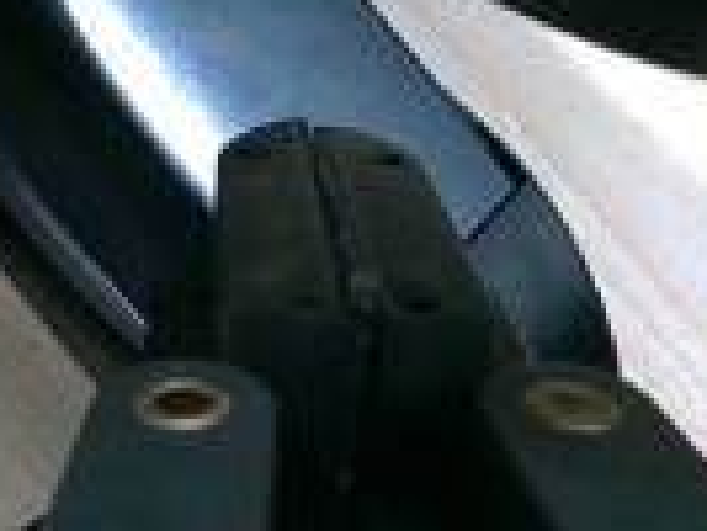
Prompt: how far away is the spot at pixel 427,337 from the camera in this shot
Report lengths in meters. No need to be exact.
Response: 0.07 m.

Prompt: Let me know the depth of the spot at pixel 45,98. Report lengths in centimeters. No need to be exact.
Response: 12 cm.

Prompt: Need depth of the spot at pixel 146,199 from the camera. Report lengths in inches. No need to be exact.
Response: 4 in.

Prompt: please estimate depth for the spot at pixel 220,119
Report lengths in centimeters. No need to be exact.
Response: 12 cm.

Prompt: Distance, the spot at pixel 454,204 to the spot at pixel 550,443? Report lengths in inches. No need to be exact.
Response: 2 in.

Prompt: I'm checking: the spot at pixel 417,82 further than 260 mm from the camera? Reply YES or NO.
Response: NO.

